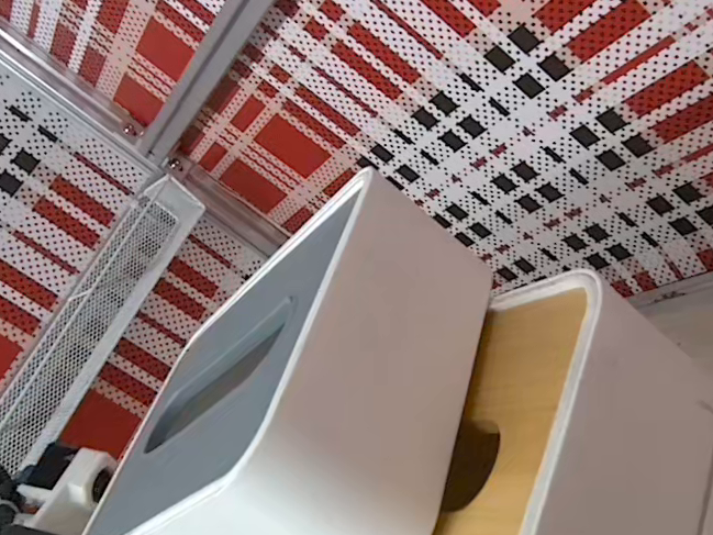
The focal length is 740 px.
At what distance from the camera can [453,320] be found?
241 mm

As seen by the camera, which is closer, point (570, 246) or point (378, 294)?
point (378, 294)

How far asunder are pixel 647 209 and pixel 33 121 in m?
0.67

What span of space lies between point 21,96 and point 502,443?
0.80 m

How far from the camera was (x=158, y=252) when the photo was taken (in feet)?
2.58

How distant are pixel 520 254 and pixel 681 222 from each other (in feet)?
0.61

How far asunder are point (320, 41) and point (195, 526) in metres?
0.52

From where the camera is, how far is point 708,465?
0.22 meters

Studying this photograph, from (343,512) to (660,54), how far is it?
0.46 metres

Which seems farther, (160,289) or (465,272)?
(160,289)

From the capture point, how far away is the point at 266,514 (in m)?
0.20

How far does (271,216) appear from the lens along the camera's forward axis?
0.94 m

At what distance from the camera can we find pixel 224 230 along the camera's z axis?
0.94 metres

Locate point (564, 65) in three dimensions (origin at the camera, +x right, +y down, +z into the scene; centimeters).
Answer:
(16.8, -14.9, 58.1)

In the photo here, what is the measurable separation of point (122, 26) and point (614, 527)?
70.1 centimetres

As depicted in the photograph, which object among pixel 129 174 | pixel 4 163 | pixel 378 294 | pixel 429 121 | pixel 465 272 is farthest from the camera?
pixel 129 174

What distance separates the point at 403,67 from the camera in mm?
648

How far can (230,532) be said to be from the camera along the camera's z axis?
0.686 feet

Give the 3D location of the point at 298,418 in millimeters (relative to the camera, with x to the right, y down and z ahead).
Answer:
(-14, 37, 197)

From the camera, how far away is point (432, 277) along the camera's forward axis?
0.796 feet

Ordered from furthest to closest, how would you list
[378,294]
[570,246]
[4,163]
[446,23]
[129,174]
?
[129,174]
[4,163]
[570,246]
[446,23]
[378,294]

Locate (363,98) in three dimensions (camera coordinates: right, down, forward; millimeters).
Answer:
(10, -147, 702)
